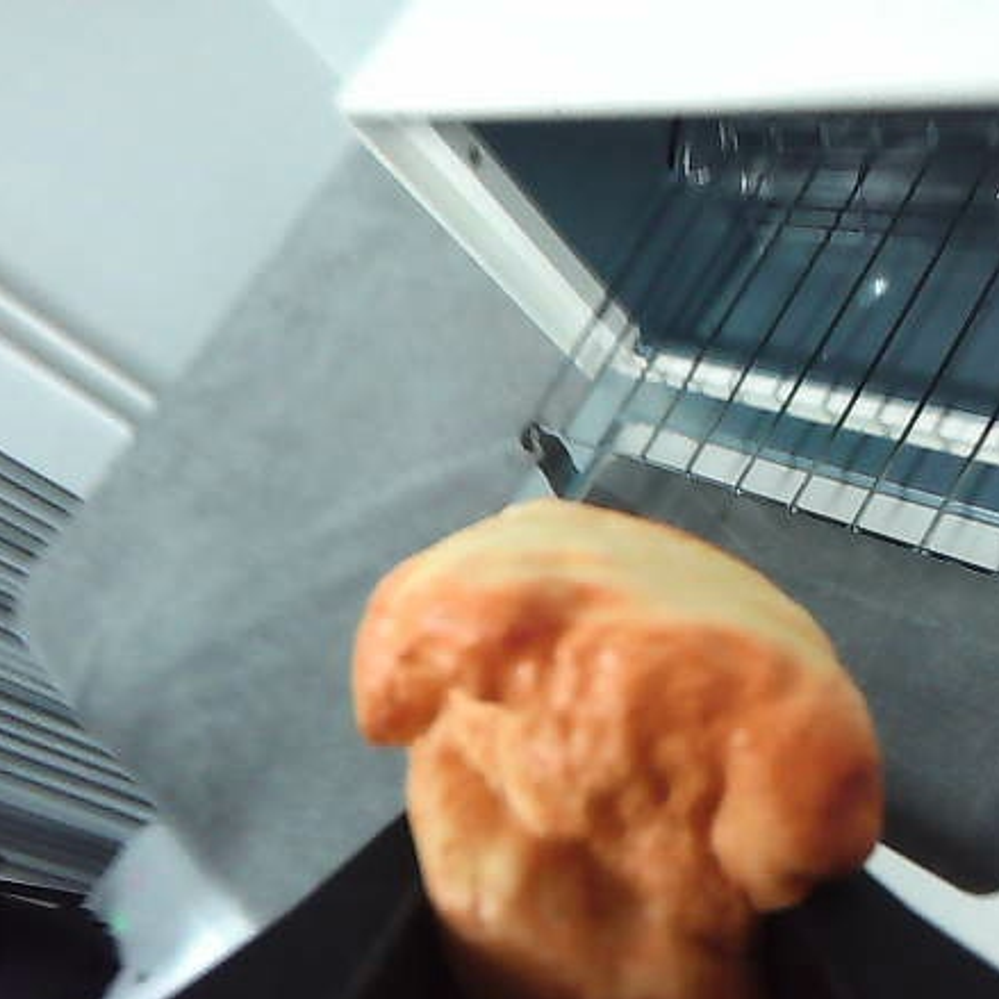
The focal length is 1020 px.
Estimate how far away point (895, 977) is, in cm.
7.5
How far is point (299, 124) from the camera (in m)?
1.38
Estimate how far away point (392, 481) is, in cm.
57.8
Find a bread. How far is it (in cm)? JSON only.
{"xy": [611, 763], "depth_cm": 7.8}
